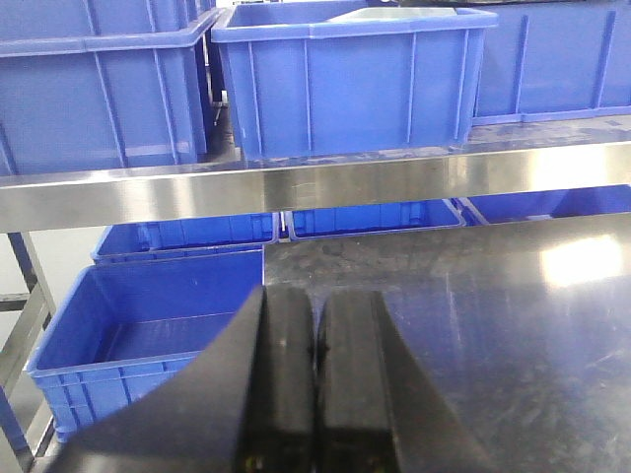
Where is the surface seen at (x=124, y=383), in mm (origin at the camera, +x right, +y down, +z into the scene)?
(-303, 283, 821)

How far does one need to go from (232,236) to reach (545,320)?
1.094m

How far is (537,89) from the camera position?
2.442 feet

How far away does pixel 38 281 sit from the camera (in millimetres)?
1454

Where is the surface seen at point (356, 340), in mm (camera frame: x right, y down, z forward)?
(10, 24, 93)

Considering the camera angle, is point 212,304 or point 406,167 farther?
point 212,304

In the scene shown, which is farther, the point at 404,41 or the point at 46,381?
the point at 46,381

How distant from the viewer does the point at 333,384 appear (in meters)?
0.082

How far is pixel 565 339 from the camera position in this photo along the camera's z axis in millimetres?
446

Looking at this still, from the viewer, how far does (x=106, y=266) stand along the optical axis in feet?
3.599

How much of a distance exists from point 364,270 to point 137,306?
2.500 feet

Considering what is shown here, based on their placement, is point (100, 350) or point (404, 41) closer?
point (404, 41)

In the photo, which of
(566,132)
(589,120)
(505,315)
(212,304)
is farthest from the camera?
(212,304)

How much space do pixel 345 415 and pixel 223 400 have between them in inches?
0.74

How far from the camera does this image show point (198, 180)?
0.581m

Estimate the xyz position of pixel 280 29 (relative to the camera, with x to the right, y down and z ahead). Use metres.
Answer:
(-0.028, -0.219, 0.569)

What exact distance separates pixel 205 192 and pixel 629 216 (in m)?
0.556

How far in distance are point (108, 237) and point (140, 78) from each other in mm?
695

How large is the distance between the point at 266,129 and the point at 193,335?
655 millimetres

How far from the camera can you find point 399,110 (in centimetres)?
63.2

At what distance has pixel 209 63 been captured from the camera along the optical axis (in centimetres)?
80.2

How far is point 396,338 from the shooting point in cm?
9.5

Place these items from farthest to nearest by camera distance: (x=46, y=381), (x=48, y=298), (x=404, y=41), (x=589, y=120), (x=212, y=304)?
(x=48, y=298)
(x=212, y=304)
(x=46, y=381)
(x=589, y=120)
(x=404, y=41)
